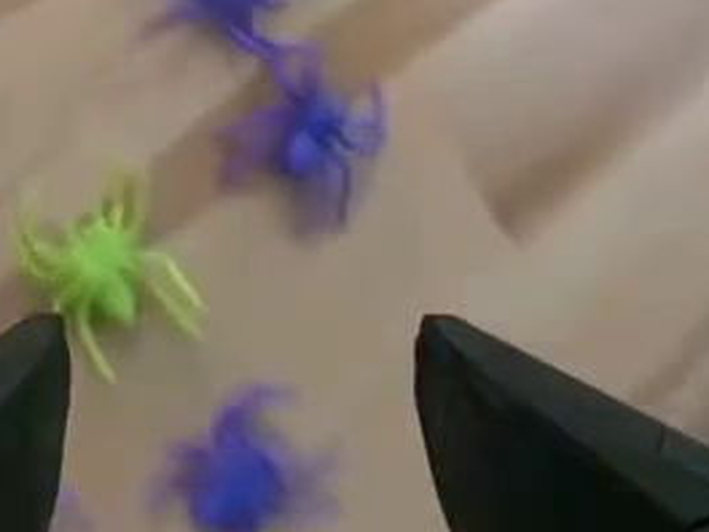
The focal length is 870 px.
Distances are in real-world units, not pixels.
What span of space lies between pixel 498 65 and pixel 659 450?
0.379 ft

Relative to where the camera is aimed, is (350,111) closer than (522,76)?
Yes

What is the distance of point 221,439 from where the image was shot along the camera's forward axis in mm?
146

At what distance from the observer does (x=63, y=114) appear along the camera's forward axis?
13.1cm

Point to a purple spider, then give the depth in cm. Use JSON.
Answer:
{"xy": [234, 479], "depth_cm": 14.7}

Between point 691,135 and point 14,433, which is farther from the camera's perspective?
point 691,135

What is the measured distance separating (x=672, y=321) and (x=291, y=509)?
98 mm

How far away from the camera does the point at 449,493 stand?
102 millimetres

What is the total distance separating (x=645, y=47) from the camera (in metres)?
0.20

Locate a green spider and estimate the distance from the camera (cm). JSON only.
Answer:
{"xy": [100, 267], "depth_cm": 13.4}

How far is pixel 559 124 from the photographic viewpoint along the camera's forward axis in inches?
7.43

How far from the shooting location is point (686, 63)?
0.21 metres

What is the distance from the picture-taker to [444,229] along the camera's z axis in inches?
6.78

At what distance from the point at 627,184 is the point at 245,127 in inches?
3.55

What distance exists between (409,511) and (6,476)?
0.340ft

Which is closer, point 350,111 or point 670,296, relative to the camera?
point 350,111

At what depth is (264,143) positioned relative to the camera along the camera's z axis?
0.496 ft

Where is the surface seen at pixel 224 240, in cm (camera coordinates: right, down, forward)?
(-2.2, -0.4, 14.7)

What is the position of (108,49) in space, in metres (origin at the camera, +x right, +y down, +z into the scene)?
(-0.040, -0.035, 0.135)
